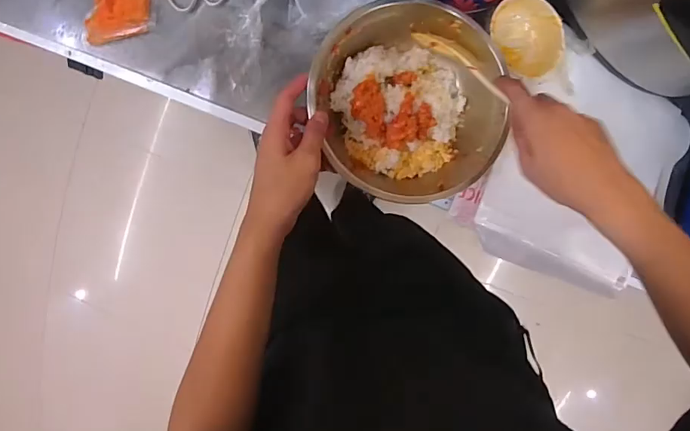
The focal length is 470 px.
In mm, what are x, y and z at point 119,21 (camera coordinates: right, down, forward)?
(-274, -226, 473)

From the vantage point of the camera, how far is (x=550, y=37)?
1.596 ft

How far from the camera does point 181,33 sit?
49.5 cm

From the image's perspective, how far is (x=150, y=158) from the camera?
3876mm

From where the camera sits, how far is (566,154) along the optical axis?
34.3cm

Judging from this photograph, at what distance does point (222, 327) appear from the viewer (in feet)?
1.231

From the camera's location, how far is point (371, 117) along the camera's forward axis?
48.6 centimetres

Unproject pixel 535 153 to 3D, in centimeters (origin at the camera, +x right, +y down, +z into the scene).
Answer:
(15.5, -5.1, 35.7)

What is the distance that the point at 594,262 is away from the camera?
1.779 ft

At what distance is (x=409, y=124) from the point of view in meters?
0.482

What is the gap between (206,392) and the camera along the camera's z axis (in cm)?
35.6

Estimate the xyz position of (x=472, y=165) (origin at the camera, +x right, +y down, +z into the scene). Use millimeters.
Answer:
(139, -55, 497)

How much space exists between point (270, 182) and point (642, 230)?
32.0cm
